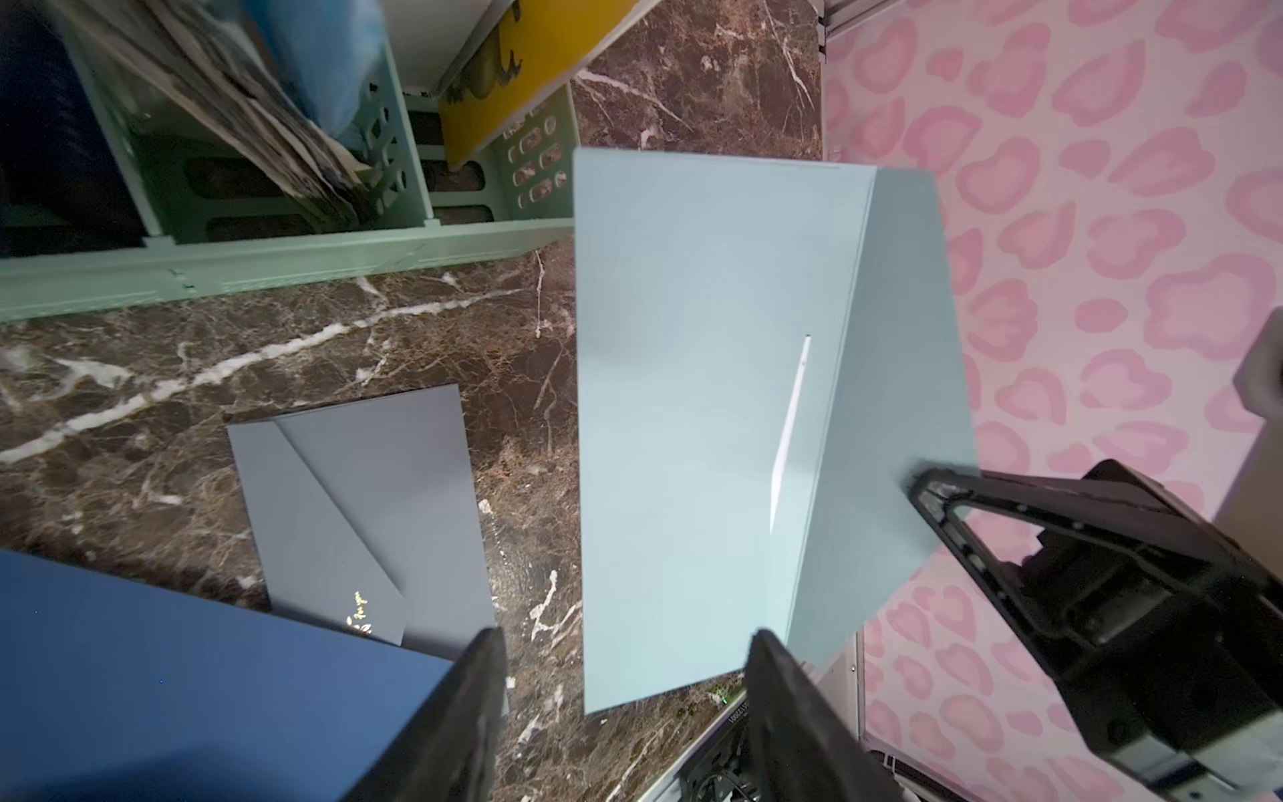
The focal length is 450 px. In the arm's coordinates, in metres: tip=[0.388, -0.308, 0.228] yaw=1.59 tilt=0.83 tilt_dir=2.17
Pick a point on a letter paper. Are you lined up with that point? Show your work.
Letter paper: at (787, 444)
Spot straight below the gripper: (374, 482)
Offset right in the picture ≈ 0.111 m
Offset up in the picture ≈ 0.028 m
Picture right, in the arm's axes = (cos(yaw), sin(yaw)) = (cos(1.59), sin(1.59)) = (-0.019, 1.000)
Picture up, in the arm's axes = (-sin(yaw), cos(yaw)) = (-1.000, -0.019)
Move = offset right * picture right + offset up * picture up = 0.111 * (-0.019, 1.000) + 0.028 * (-1.000, -0.019) = (-0.030, 0.110) m
Goal = tip + move = (0.388, -0.308) + (-0.030, 0.110) = (0.358, -0.198) m
Length of the move = sqrt((-0.030)^2 + 0.110^2) = 0.114 m
Lined up (within 0.02 m)? 0.114 >= 0.02, so no
